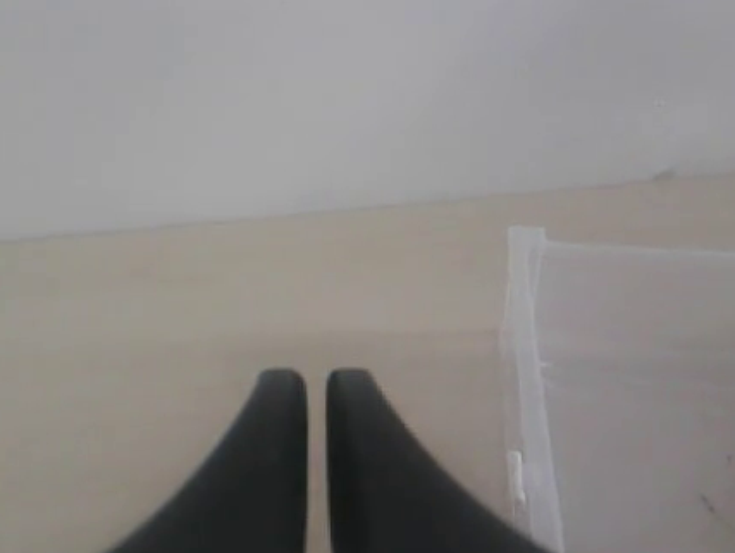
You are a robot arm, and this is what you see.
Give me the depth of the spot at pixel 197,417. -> Depth: 0.420 m.
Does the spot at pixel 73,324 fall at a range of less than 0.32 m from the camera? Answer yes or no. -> No.
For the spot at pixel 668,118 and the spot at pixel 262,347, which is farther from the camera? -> The spot at pixel 668,118, it's more distant.
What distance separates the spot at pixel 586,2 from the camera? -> I'd estimate 0.543 m.
